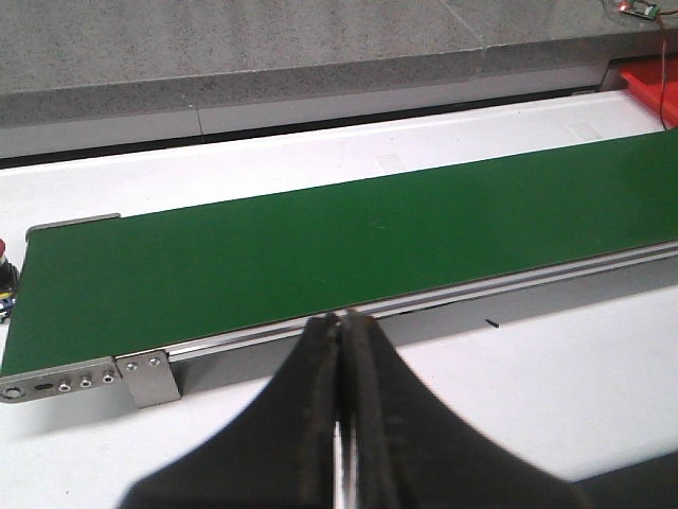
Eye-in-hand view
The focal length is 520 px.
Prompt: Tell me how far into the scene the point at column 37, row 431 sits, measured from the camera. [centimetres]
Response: 40 centimetres.

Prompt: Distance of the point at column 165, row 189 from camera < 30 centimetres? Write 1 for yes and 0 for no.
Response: 0

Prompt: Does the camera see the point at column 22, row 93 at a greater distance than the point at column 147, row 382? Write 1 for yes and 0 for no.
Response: 1

